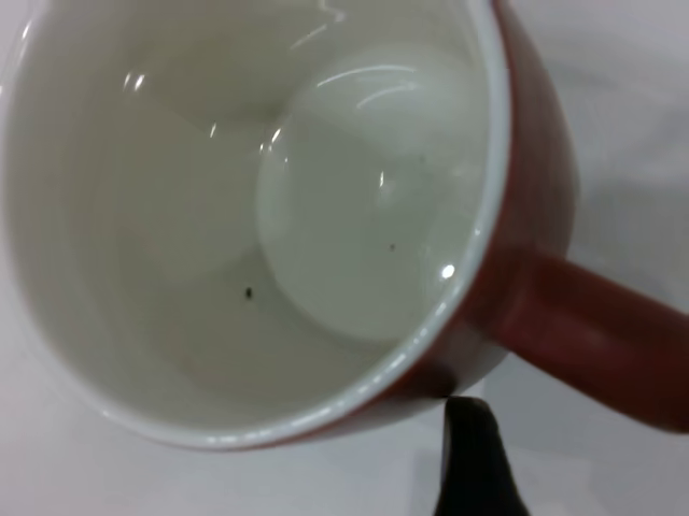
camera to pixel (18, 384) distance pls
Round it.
Around 21 centimetres.
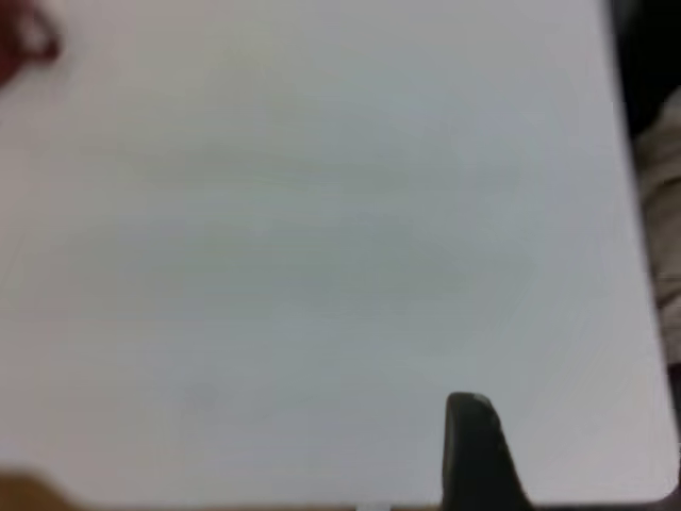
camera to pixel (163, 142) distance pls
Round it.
Around 49 centimetres.
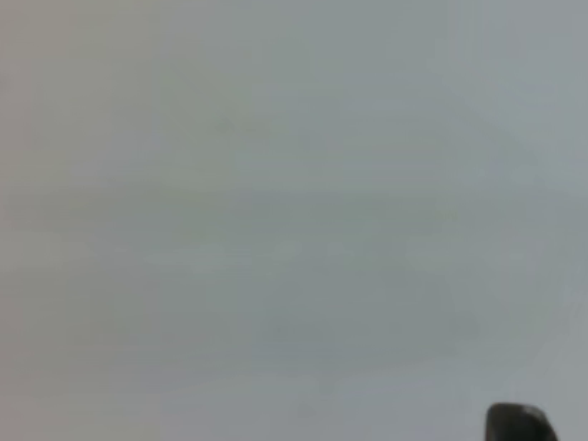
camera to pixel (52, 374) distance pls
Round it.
Around 45 centimetres.
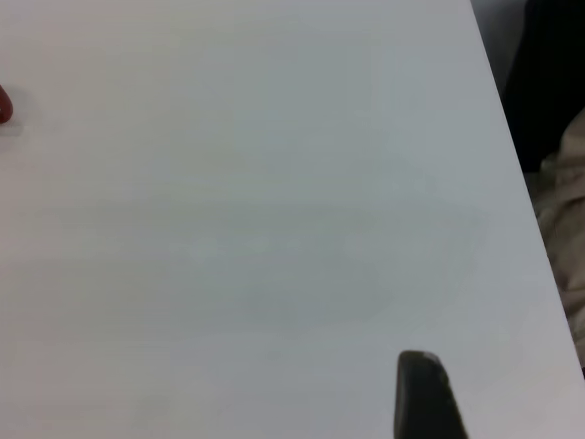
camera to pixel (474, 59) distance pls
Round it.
Around 62 centimetres.
